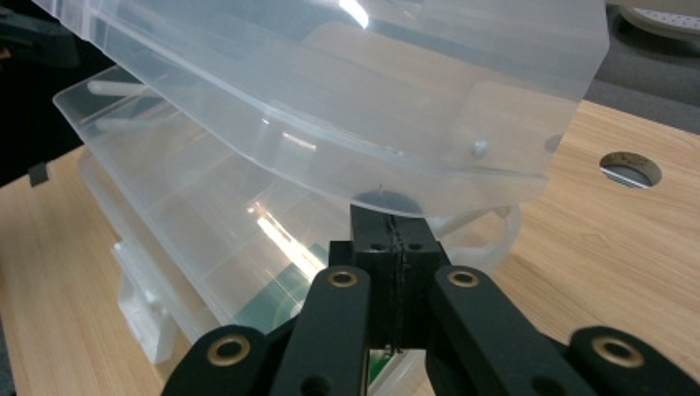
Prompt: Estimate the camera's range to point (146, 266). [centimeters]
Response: 22.6 cm

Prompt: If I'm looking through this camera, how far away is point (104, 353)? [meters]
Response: 0.292 m

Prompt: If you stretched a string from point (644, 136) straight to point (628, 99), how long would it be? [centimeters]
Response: 118.8 cm

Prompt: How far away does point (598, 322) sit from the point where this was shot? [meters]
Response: 0.256 m

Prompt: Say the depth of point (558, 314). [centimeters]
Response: 26.4 cm

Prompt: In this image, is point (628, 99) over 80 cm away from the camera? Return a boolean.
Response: True

